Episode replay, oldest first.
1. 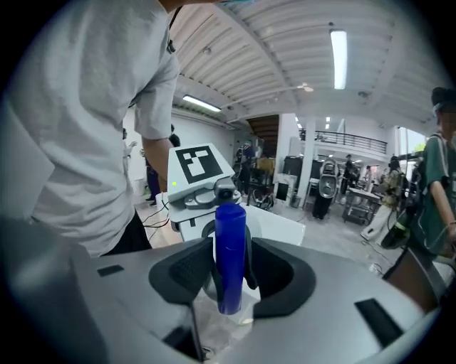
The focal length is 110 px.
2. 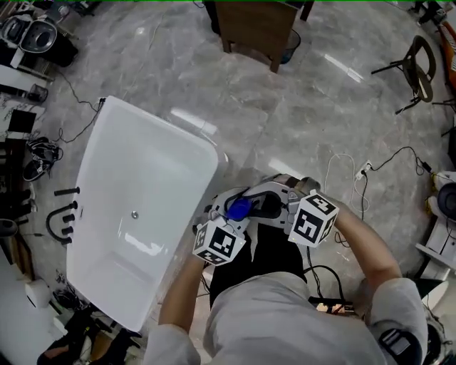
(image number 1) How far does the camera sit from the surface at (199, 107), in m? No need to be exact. 3.4 metres, roughly.
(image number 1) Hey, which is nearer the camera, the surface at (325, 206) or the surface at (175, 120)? The surface at (325, 206) is closest.
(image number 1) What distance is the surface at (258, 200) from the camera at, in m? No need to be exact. That's 2.4 metres.
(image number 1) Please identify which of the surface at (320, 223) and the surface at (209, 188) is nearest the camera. The surface at (209, 188), by the look of it.
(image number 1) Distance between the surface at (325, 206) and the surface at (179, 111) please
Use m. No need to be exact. approx 4.7 metres
